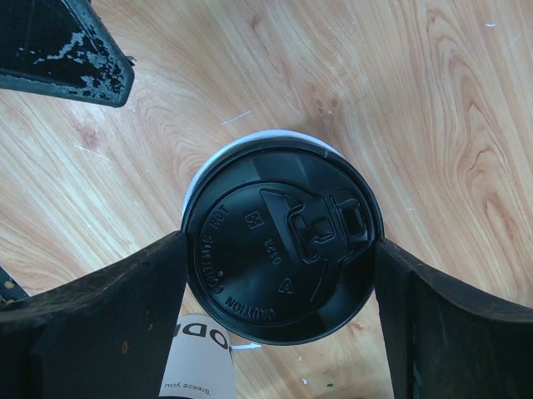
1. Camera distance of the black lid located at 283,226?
about 14.0 cm
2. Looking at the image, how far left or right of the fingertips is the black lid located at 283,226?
0.2 cm to the right
